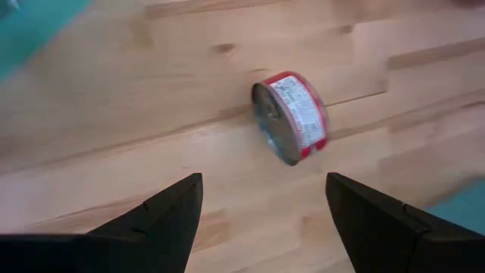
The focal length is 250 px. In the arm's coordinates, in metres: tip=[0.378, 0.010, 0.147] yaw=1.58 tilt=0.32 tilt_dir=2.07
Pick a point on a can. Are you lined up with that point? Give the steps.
Can: pixel (290, 113)
Where the gripper would land: (212, 128)
Error right in the image: about 0.051 m
Error up in the image: about 0.022 m
Image right, in the arm's axes = (cos(yaw), sin(yaw)) = (cos(1.58), sin(1.58)) = (-0.009, 1.000)
Image up, in the arm's axes = (-sin(yaw), cos(yaw)) = (-1.000, -0.009)
Move = error right * image right + error up * image up = 0.051 * (-0.009, 1.000) + 0.022 * (-1.000, -0.009) = (-0.022, 0.051) m
Target = tip + move = (0.378, 0.010) + (-0.022, 0.051) = (0.356, 0.061) m
Distance to move = sqrt((-0.022)^2 + 0.051^2) = 0.056 m
Lined up (within 0.02 m)? 0.056 >= 0.02, so no
